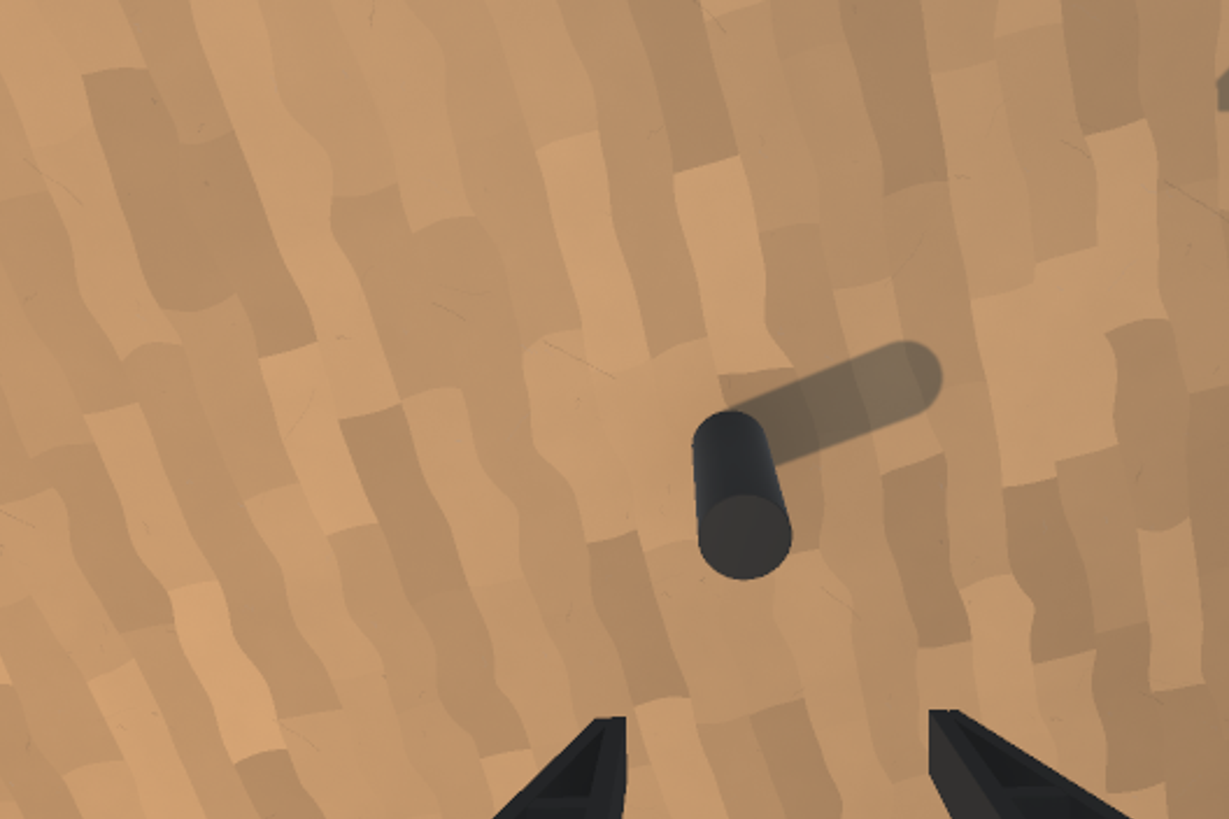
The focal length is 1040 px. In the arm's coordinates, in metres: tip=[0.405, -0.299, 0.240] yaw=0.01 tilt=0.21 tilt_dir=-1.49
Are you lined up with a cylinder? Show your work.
Cylinder: at (739, 499)
Spot straight below the gripper: (711, 351)
Error right in the picture ≈ 0.004 m
Error up in the picture ≈ -0.023 m
Picture right, in the arm's axes = (cos(yaw), sin(yaw)) = (cos(0.01), sin(0.01)) = (1.000, 0.010)
Picture up, in the arm's axes = (-sin(yaw), cos(yaw)) = (-0.010, 1.000)
Move = error right × picture right + error up × picture up = 0.004 × (1.000, 0.010) + (-0.023) × (-0.010, 1.000) = (0.004, -0.023) m
Goal = tip + move = (0.405, -0.299) + (0.004, -0.023) = (0.409, -0.322) m
Length of the move = √(0.004² + (-0.023)²) = 0.023 m
Lined up (within 0.02 m)? 0.023 ≥ 0.02, so no
